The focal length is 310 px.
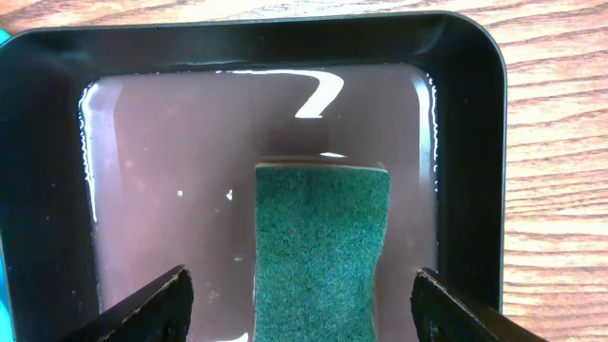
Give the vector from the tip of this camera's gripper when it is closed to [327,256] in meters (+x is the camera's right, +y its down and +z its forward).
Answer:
(0.011, 0.001, 0.032)

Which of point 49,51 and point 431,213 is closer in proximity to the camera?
point 49,51

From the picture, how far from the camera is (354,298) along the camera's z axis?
0.126m

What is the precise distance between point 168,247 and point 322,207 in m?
0.083

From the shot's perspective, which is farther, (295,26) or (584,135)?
(584,135)

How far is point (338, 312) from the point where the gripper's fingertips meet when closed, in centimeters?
4.4

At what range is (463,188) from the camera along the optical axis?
136 millimetres

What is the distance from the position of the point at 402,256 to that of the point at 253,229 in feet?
0.250

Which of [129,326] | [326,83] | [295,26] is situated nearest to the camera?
[129,326]

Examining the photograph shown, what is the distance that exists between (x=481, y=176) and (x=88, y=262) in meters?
0.182

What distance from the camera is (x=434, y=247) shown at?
15.5 centimetres

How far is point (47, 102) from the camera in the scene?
12.7cm

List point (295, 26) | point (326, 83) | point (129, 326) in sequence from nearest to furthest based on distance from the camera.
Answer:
1. point (129, 326)
2. point (295, 26)
3. point (326, 83)

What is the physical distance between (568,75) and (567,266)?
0.099 m

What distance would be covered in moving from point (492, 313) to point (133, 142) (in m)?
0.153

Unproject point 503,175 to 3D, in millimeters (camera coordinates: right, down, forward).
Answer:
(75, 2, 113)

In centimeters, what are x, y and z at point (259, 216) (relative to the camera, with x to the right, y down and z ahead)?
(-1.6, 1.8, 12.3)

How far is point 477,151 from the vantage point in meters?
0.125

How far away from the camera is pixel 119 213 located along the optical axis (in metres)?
0.150

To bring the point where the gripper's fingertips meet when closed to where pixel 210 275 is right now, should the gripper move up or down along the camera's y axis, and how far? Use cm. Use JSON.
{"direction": "down", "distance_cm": 1.8}

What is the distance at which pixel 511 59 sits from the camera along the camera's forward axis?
0.151 metres

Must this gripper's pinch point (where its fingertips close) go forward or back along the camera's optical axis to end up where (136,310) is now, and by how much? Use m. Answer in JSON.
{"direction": "back", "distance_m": 0.029}

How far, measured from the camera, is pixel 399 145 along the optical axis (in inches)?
5.90

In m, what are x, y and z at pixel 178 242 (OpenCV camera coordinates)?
(-0.061, 0.036, 0.153)

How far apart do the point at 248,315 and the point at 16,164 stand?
0.391 ft

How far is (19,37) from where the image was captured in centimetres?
10.5

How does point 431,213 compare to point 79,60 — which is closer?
point 79,60
